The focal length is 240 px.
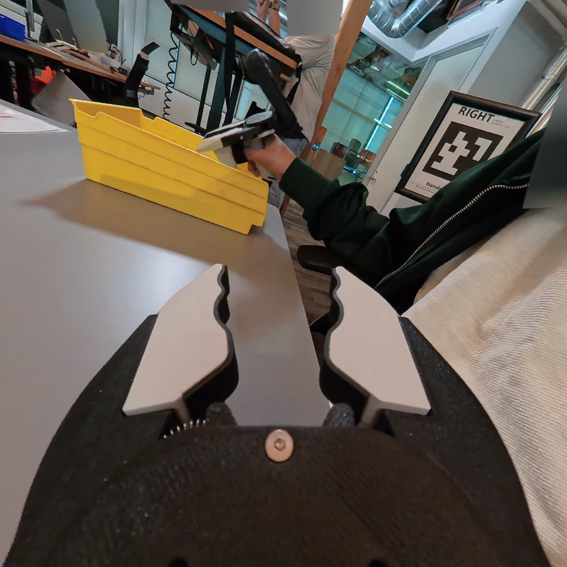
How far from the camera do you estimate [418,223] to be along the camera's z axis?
37.6 cm

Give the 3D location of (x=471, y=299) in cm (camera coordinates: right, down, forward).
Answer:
(17.5, 1.5, 22.2)

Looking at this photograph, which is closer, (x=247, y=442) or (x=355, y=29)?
(x=247, y=442)

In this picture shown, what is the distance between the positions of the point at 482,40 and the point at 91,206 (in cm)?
382.0

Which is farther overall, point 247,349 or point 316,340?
point 316,340

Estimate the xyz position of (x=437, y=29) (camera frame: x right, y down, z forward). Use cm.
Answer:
(198.3, -327.4, 306.8)

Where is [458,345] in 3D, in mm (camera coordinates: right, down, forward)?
(159, 57, 216)

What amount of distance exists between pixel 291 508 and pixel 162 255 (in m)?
0.299

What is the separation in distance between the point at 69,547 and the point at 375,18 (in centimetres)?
452.8

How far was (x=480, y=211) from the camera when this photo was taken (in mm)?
271

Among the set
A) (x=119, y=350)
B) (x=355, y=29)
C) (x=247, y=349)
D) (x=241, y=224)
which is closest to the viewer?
(x=119, y=350)

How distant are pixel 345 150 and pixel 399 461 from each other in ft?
19.138

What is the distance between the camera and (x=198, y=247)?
1.115ft

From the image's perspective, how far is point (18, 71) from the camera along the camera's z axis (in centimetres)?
210.4

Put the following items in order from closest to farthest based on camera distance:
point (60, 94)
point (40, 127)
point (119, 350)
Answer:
point (119, 350), point (40, 127), point (60, 94)

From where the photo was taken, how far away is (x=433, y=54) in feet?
9.704

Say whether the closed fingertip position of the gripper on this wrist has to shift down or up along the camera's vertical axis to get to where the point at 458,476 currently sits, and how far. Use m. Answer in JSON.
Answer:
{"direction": "down", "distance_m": 0.049}

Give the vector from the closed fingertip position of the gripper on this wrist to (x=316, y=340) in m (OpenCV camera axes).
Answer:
(0.051, 0.097, 0.219)

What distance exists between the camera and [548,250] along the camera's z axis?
0.632ft

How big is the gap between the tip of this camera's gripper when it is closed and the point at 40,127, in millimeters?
644

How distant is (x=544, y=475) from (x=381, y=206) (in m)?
3.624

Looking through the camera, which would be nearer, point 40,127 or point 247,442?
point 247,442

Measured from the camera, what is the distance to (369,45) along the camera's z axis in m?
4.075

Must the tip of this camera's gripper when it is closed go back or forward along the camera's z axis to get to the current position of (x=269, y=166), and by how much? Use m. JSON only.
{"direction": "forward", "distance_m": 0.292}

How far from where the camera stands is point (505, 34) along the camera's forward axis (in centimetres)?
211.1

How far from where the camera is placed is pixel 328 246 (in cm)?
48.2

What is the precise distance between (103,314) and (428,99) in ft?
13.388
